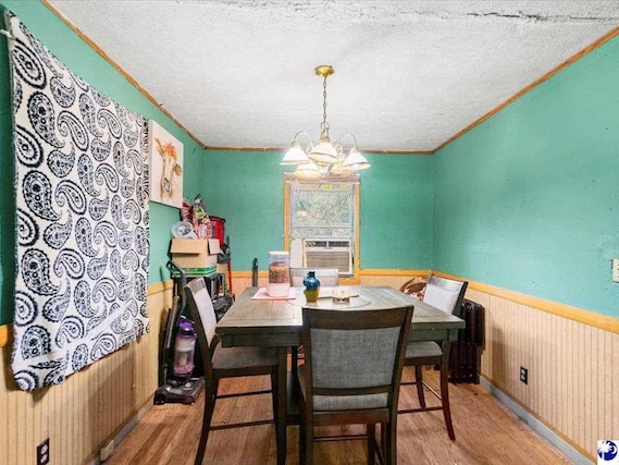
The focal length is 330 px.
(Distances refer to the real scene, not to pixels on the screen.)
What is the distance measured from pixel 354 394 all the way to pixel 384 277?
113 inches

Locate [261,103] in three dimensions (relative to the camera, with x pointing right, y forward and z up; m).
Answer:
(-0.41, 2.82, 1.10)

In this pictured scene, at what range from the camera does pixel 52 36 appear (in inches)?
65.3

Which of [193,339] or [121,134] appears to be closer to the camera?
[121,134]

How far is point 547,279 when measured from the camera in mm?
2151

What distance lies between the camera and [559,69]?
206 cm

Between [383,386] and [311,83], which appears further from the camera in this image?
[311,83]

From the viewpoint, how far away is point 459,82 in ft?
7.62

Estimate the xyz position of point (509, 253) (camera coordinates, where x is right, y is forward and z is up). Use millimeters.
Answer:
(1615, 2558, -168)

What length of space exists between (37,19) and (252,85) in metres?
1.23

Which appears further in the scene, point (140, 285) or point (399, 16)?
point (140, 285)

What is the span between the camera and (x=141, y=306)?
92.4 inches

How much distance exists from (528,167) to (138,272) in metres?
2.92

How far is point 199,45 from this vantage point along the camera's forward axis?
194 centimetres

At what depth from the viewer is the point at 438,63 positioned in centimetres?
208

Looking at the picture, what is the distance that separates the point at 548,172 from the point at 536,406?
163cm

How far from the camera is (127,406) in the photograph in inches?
89.9

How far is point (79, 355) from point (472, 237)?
3.19 meters

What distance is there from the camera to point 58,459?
1.66 m

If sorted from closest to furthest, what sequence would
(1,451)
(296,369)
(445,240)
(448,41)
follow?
(1,451), (448,41), (296,369), (445,240)

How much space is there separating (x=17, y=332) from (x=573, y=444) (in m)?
2.96

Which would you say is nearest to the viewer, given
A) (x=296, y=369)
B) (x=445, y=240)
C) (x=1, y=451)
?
(x=1, y=451)

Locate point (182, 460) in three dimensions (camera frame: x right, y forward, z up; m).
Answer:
(-0.76, 1.97, -1.36)
